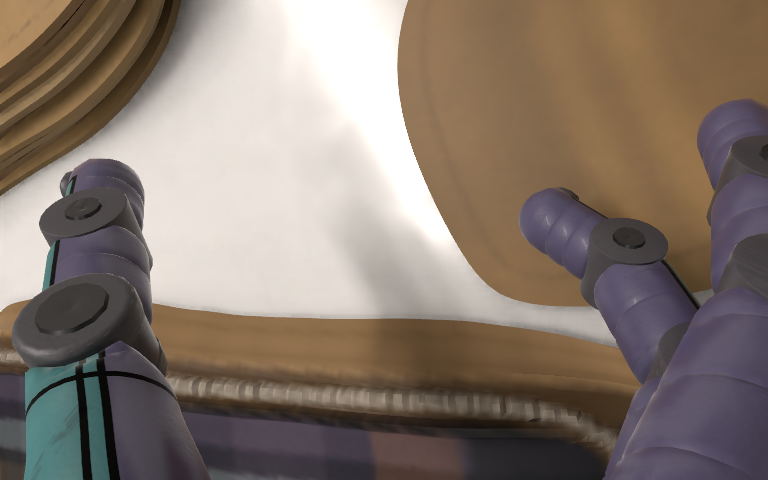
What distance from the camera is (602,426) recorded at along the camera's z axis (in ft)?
0.344

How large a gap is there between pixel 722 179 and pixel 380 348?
0.074 metres

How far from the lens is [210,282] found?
153 mm

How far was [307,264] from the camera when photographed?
139 millimetres

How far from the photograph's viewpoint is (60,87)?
156mm

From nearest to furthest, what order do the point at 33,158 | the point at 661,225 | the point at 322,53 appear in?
the point at 661,225
the point at 322,53
the point at 33,158

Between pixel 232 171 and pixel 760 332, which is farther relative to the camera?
pixel 232 171

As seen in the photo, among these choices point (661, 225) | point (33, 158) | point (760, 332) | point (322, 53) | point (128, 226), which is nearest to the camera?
point (760, 332)

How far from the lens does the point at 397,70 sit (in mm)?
127

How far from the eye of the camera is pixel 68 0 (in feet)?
0.455

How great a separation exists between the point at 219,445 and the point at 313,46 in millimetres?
97

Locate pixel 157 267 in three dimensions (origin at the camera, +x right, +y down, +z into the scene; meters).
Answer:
(-0.064, 0.008, 0.161)

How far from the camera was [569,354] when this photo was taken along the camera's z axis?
0.360 feet

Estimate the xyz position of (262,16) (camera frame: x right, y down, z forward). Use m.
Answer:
(-0.031, -0.056, 0.145)

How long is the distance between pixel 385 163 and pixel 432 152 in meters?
0.012

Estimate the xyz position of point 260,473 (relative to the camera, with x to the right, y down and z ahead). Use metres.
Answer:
(-0.028, 0.052, 0.129)

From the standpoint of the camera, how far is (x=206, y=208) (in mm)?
153

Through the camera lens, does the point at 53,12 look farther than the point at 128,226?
Yes

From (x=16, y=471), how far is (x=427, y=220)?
0.143m

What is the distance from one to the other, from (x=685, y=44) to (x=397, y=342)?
7.9 cm

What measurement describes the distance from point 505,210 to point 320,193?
45 mm

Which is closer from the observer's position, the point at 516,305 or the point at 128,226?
the point at 128,226

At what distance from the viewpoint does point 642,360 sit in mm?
71
